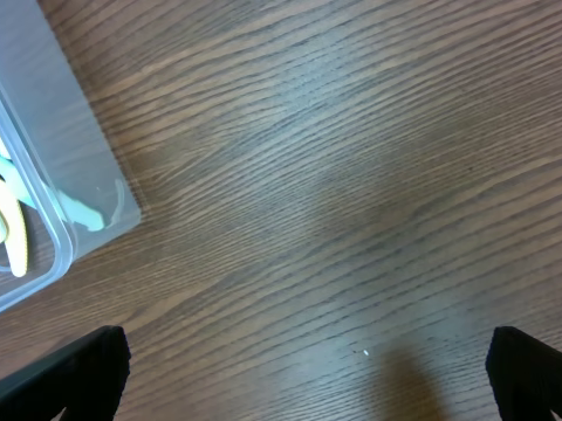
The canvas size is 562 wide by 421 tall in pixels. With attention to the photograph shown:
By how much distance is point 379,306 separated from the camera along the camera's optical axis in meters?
0.277

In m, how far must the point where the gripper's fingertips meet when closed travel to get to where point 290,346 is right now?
0.212

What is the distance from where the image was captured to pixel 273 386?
30.4 centimetres

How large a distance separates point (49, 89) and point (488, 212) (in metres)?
0.297

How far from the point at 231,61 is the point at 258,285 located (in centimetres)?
16.4

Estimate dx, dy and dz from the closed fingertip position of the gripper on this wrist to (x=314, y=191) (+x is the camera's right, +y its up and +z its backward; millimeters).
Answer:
(19, 48, -176)

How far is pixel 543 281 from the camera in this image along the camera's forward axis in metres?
0.252

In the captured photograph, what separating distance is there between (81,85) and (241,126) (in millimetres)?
126

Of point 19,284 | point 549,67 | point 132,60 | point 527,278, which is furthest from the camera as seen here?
point 19,284

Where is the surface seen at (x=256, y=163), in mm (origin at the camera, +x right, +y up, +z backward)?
(-17, 34, -275)

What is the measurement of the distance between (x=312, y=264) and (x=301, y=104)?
0.115 m

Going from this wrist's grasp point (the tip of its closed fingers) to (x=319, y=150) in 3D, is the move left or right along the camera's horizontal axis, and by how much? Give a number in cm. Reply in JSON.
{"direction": "right", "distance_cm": 2.2}

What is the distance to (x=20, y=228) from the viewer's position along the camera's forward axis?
308 millimetres

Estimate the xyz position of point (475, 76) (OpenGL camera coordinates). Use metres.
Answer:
(0.127, 0.087, -0.239)

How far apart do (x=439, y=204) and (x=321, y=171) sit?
8.5cm

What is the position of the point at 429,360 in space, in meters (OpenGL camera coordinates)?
(0.111, -0.112, -0.277)

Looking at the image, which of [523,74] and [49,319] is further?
[49,319]

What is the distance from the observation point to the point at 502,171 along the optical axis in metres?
0.246

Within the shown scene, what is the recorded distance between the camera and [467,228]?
0.256 m

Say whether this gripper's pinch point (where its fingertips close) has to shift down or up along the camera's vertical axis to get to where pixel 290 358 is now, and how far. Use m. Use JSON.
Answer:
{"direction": "down", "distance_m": 0.081}

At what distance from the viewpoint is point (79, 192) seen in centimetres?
22.7

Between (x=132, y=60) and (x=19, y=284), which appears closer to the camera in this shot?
(x=132, y=60)

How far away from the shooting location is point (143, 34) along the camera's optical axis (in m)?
0.273

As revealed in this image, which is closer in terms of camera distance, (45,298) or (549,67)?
(549,67)

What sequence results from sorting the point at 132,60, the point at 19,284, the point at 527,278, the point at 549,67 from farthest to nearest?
1. the point at 19,284
2. the point at 132,60
3. the point at 527,278
4. the point at 549,67

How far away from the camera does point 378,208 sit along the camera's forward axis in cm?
26.5

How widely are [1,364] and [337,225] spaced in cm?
32.1
